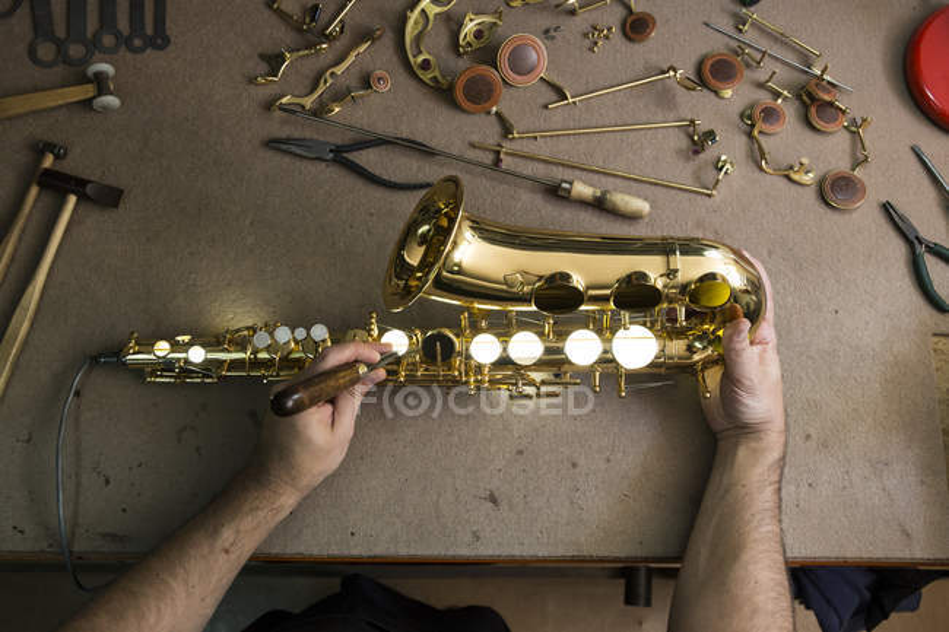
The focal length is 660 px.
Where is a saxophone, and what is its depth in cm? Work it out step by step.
Pixel: (508, 308)
Endpoints: (118, 356), (758, 286)
Apparent size = sqrt((758 - 118)^2 + (356 - 286)^2) = 644 px
Real size ≈ 59.2 cm
Depth = focal length * real size / apparent size = 660 * 59.2 / 644 = 60.7 cm
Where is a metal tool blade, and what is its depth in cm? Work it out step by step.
Pixel: (421, 146)
Endpoints: (278, 108), (558, 187)
Apparent size = sqrt((558 - 278)^2 + (187 - 108)^2) = 291 px
Real size ≈ 31.1 cm
Depth = focal length * real size / apparent size = 660 * 31.1 / 291 = 70.5 cm
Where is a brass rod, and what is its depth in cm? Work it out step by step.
Pixel: (592, 168)
Endpoints: (472, 142), (714, 194)
Apparent size = sqrt((714 - 472)^2 + (194 - 142)^2) = 248 px
Real size ≈ 26.5 cm
Depth = focal length * real size / apparent size = 660 * 26.5 / 248 = 70.5 cm
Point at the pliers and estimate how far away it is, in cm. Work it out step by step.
Pixel: (340, 158)
Endpoints: (267, 140), (431, 184)
Apparent size = sqrt((431 - 267)^2 + (184 - 140)^2) = 170 px
Real size ≈ 18.0 cm
Depth = focal length * real size / apparent size = 660 * 18.0 / 170 = 69.9 cm
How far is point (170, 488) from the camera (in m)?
0.645
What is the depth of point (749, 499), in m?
0.601
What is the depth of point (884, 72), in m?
0.742
